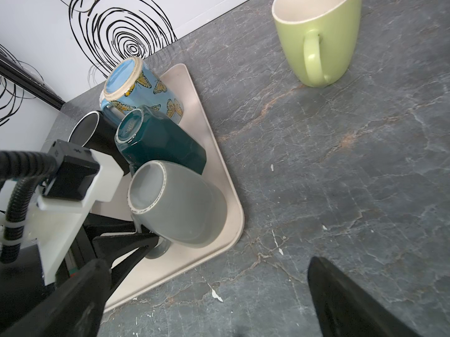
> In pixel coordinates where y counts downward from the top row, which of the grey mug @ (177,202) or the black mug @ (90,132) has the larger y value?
The grey mug
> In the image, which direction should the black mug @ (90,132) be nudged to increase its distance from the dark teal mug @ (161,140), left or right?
Left
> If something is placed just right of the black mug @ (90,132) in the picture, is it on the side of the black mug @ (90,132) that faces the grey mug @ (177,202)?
Yes
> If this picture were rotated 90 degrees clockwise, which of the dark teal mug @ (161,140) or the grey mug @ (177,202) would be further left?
The grey mug
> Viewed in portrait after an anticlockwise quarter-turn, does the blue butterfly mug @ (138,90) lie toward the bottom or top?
Bottom
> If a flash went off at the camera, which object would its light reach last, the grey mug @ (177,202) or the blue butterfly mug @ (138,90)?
The blue butterfly mug
